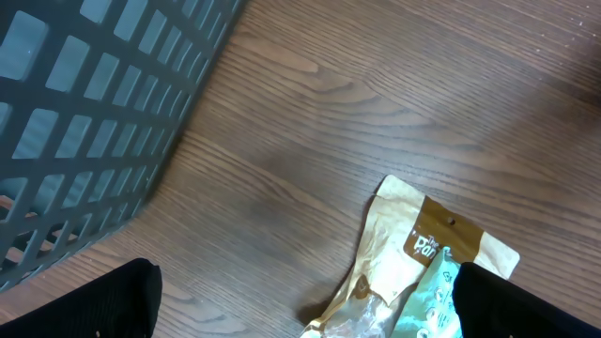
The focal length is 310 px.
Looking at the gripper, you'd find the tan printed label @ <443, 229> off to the right in this shot.
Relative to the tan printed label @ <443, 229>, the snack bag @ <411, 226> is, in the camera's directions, 3.4 cm to the left, 0.4 cm up and 0.6 cm back.
